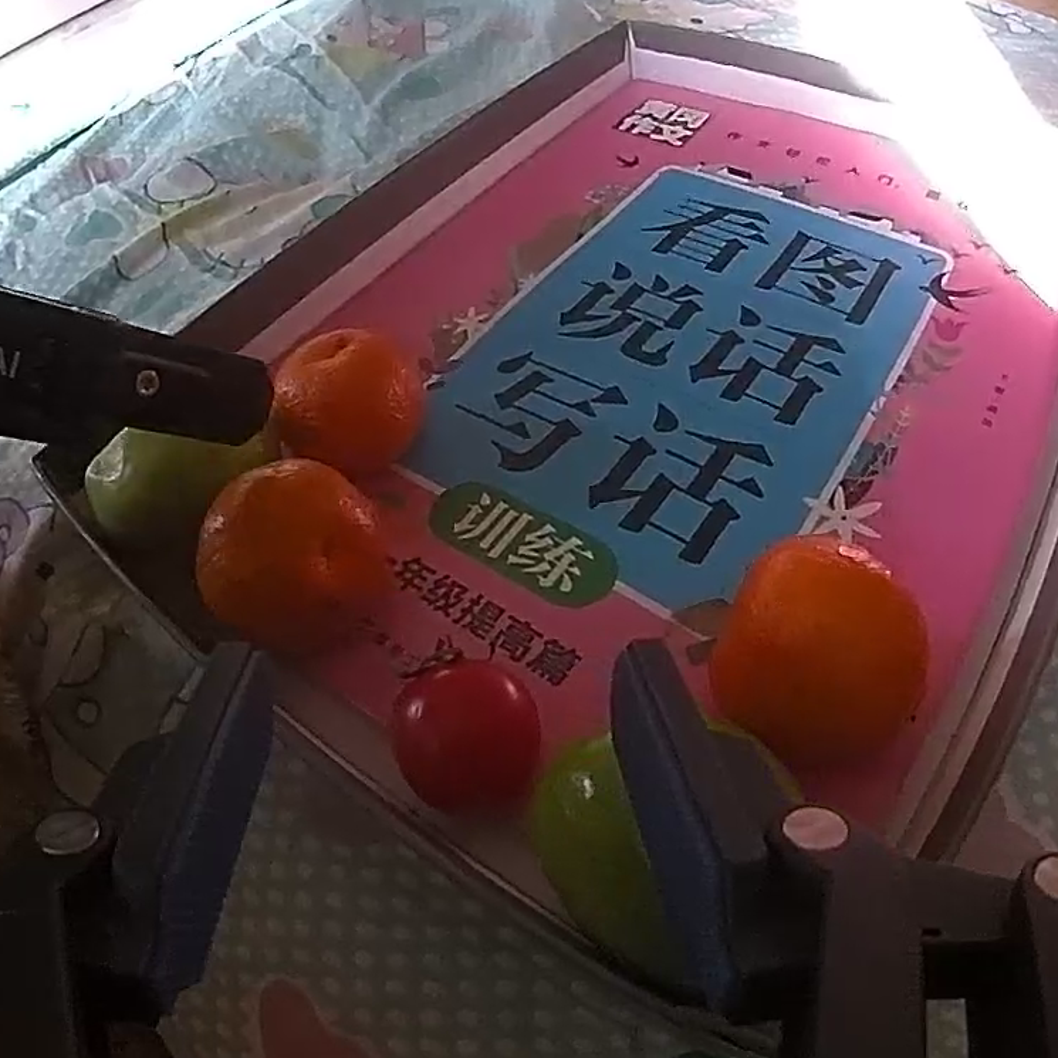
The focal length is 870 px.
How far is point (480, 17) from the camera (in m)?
0.44
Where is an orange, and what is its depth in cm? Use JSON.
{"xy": [824, 645], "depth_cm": 13.5}
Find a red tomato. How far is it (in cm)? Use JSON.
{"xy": [469, 734], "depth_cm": 15.1}
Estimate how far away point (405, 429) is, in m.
0.22
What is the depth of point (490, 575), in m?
0.20
